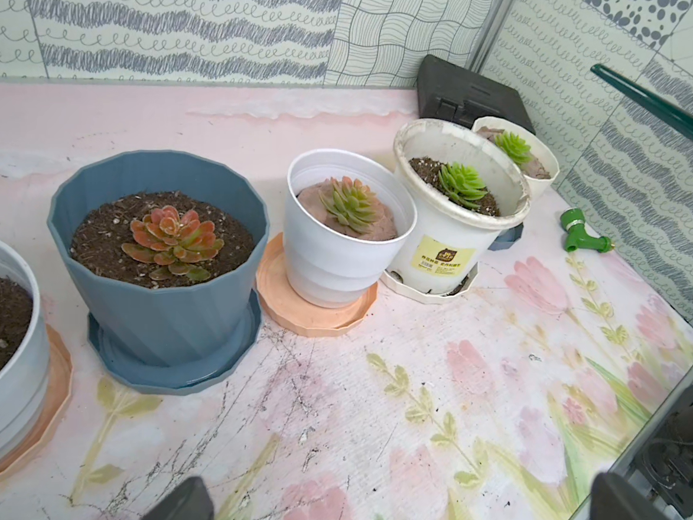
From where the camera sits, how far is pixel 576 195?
80.5 cm

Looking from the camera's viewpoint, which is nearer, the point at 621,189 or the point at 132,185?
the point at 132,185

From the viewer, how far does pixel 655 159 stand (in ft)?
2.17

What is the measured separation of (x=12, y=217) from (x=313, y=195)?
0.28 meters

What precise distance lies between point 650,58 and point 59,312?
90.1 centimetres

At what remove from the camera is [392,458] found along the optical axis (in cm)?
35.7

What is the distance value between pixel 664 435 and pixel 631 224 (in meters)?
0.44

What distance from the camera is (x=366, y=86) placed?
850mm

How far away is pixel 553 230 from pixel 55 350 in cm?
69.0

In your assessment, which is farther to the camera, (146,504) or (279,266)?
(279,266)

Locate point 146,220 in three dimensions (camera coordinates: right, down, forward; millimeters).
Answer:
(-148, -28, 327)

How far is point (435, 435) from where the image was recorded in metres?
0.38

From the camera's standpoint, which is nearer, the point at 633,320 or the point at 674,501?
the point at 674,501

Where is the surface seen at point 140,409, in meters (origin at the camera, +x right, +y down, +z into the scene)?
(-0.160, 0.113, 0.341)

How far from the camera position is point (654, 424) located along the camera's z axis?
17.74 inches

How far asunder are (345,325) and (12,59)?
519 millimetres

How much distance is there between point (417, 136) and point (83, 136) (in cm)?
39.4

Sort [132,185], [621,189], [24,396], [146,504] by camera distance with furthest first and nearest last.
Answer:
[621,189] > [132,185] > [146,504] > [24,396]

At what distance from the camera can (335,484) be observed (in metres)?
0.33

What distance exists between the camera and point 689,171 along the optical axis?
2.034 feet

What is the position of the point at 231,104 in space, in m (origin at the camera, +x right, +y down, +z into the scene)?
(-0.168, -0.221, 0.644)

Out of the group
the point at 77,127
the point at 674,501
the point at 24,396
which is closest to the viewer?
the point at 24,396

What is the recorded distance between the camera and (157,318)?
287mm
